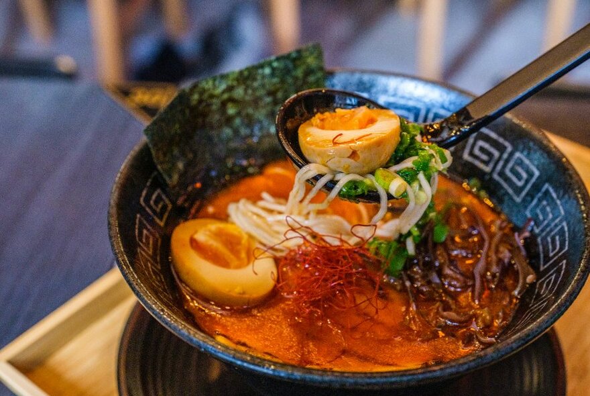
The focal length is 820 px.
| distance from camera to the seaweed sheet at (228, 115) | 17.1 inches. |
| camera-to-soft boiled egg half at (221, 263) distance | 14.5 inches. |
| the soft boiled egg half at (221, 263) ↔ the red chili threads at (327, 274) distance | 1.9 inches. |
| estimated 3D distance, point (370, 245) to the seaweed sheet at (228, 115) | 4.4 inches. |
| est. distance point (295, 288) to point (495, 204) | 4.7 inches. |
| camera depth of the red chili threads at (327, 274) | 14.5 inches. |
